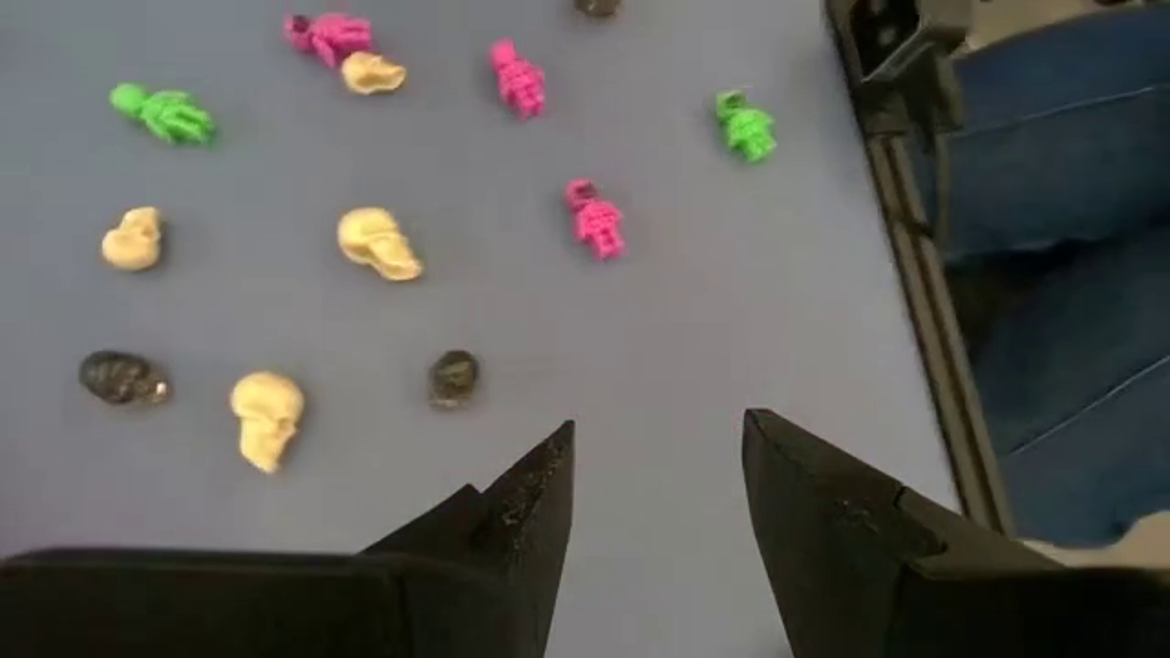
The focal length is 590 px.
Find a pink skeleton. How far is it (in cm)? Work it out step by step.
Location: (331, 35)
Opposite edges: (287, 40), (372, 40)
Apparent span = 372 - 287 = 85 px
True span ≈ 3.4 cm
Depth = focal length × true span / apparent span = 590 × 3.4 / 85 = 23.6 cm
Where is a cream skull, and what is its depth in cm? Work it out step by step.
Location: (265, 393)
Opposite edges: (243, 453), (280, 376)
Apparent span = √((280 - 243)² + (453 - 376)²) = 85 px
True span ≈ 2.8 cm
Depth = focal length × true span / apparent span = 590 × 2.8 / 85 = 19.4 cm
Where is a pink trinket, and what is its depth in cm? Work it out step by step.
Location: (518, 74)
Opposite edges: (491, 56), (543, 104)
Apparent span = √((543 - 491)² + (104 - 56)²) = 71 px
True span ≈ 3.2 cm
Depth = focal length × true span / apparent span = 590 × 3.2 / 71 = 26.6 cm
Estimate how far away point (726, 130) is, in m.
0.273
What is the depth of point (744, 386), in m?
0.246
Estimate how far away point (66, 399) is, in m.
0.204
